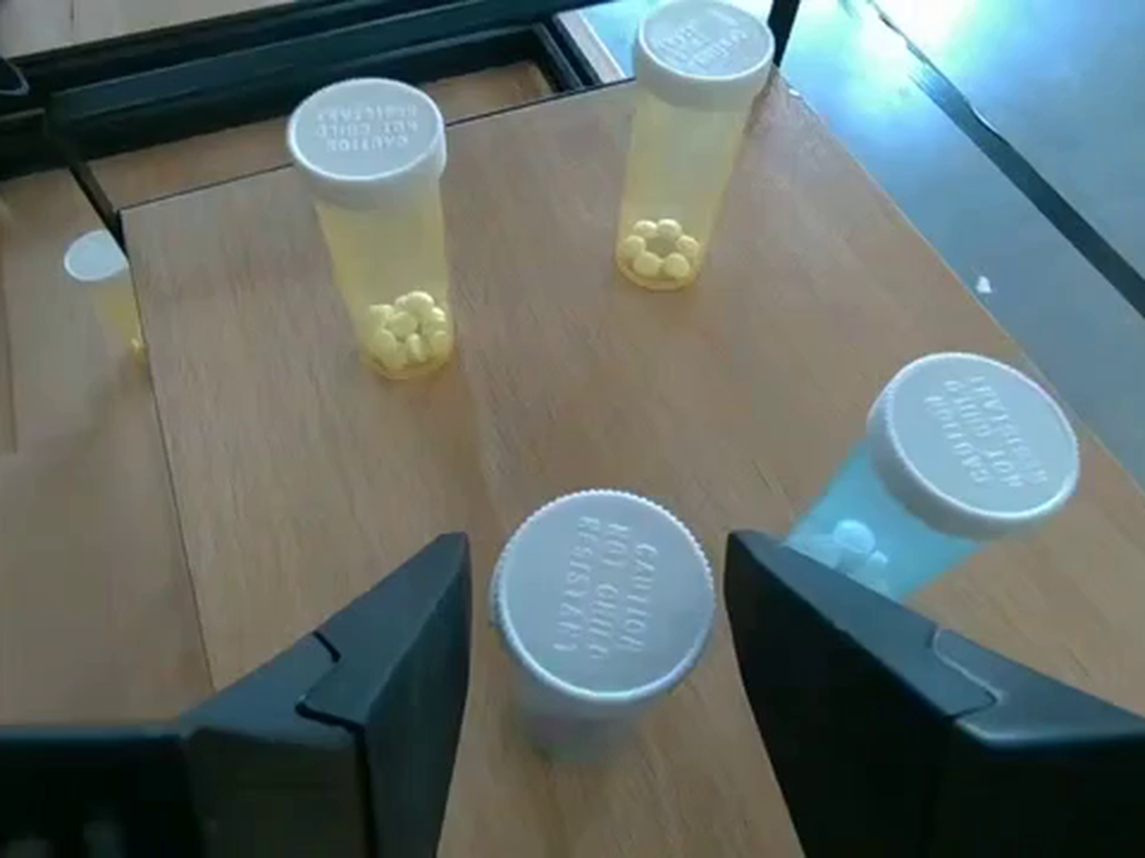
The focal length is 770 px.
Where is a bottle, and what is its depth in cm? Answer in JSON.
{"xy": [366, 127], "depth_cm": 13.1}
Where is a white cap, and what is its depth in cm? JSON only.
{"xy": [969, 432], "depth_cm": 10.2}
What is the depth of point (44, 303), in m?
0.362
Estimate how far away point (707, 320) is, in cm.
18.5
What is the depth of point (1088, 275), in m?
1.467
